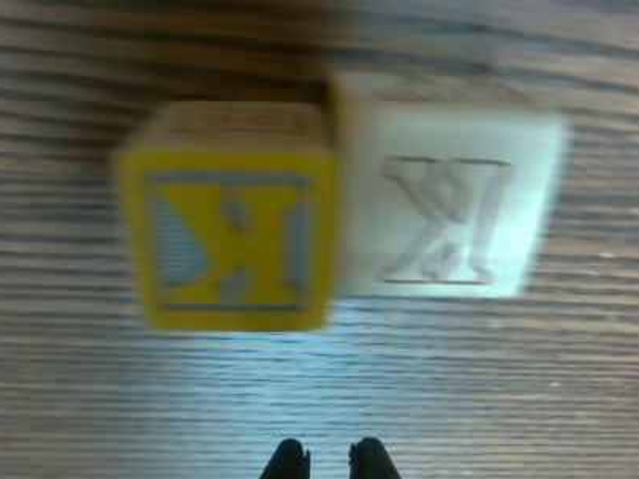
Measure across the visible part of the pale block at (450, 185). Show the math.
Physical span ≈ 2.9 cm
Edge pixels: (343, 183), (553, 187)
Span in the image = √((553 − 343)² + (187 − 183)²) = 210 px
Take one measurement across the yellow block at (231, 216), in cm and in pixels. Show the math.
Physical span ≈ 2.9 cm
Edge pixels: (124, 216), (332, 216)
Span in the image = 332 − 124 = 208 px
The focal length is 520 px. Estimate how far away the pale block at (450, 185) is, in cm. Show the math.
Depth = focal length × physical span / span in the image = 520 × 2.9 / 210 = 7.2 cm
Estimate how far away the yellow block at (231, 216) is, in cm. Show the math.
Depth = focal length × physical span / span in the image = 520 × 2.9 / 208 = 7.2 cm
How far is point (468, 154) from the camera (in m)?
0.07
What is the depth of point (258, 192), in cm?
6.9
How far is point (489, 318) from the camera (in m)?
0.12
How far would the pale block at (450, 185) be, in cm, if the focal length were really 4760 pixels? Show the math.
Depth = focal length × physical span / span in the image = 4760 × 2.9 / 210 = 65.7 cm
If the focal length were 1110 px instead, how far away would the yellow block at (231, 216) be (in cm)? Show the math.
Depth = focal length × physical span / span in the image = 1110 × 2.9 / 208 = 15.5 cm
